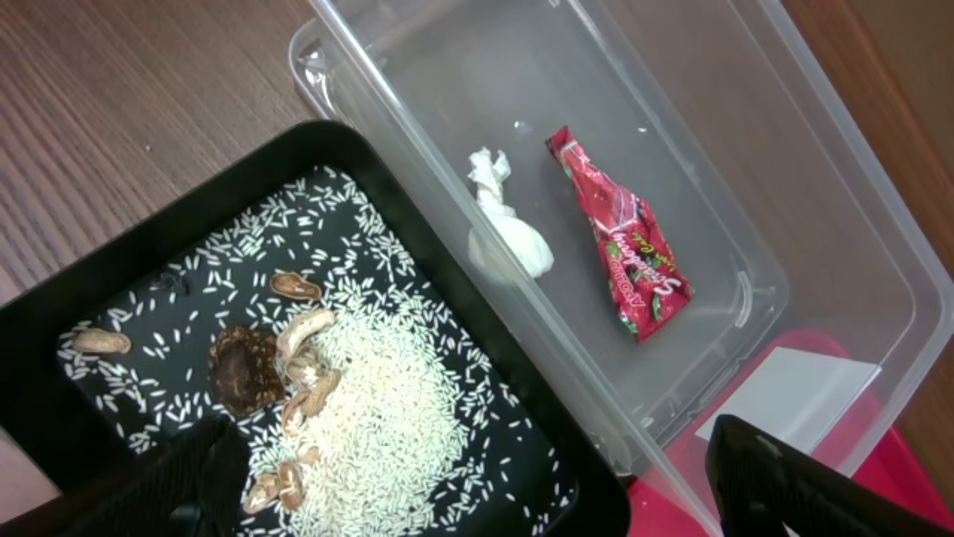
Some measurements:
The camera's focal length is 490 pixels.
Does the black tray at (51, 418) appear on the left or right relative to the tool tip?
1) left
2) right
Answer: 1
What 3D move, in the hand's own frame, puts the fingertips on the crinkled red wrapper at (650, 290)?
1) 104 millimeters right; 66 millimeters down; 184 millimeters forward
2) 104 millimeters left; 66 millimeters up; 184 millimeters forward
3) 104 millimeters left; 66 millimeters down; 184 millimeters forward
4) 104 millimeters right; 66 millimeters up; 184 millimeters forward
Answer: 1
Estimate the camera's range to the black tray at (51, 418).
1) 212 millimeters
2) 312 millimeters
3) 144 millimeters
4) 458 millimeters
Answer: 1
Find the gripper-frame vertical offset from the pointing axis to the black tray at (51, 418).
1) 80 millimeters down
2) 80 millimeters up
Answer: 1
